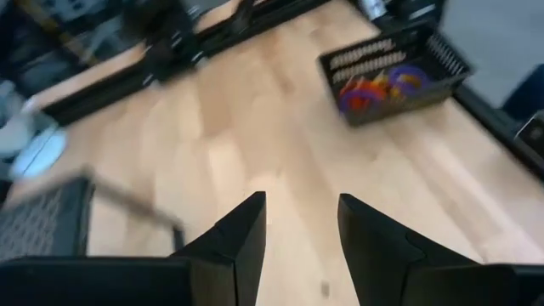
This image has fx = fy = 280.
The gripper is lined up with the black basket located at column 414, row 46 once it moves 0.183 meters to the right and 0.069 meters up.
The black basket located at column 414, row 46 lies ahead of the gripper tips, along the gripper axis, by 0.311 meters.
